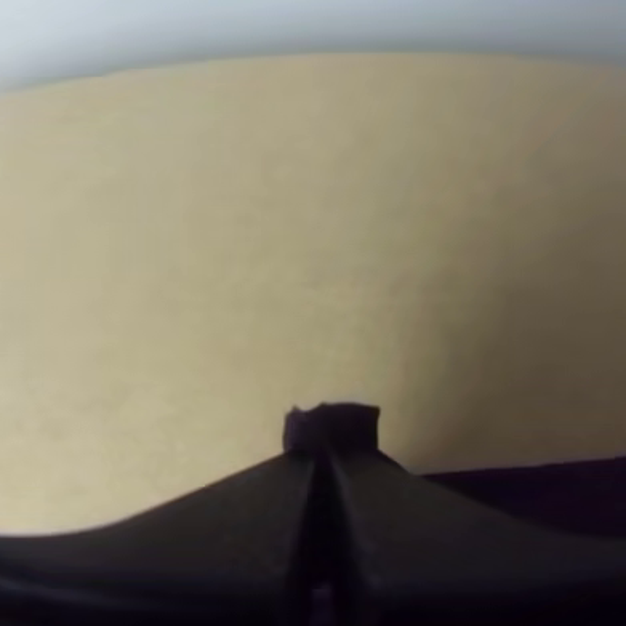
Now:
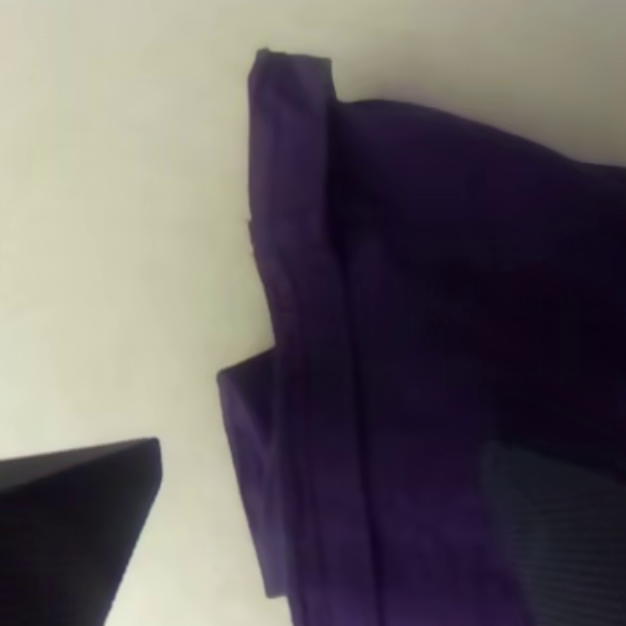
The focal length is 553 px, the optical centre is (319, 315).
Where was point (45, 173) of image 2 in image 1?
[24, 486]
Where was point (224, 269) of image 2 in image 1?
hidden
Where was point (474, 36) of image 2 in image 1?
[508, 268]
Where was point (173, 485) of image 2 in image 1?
out of view
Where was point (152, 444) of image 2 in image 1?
out of view
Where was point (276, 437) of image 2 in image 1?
out of view
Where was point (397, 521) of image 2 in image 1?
out of view
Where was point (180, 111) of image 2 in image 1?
[169, 413]
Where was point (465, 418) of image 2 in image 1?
out of view
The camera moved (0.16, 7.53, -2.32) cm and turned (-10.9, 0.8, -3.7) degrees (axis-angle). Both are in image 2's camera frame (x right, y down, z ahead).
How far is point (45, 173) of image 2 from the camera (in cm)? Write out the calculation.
Same point in image 1: (24, 486)
Lens distortion: too large to triangulate
Depth ≈ 19.1 cm
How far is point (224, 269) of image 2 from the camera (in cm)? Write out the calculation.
Same point in image 1: hidden, so can't triangulate
Depth ≈ 18.2 cm
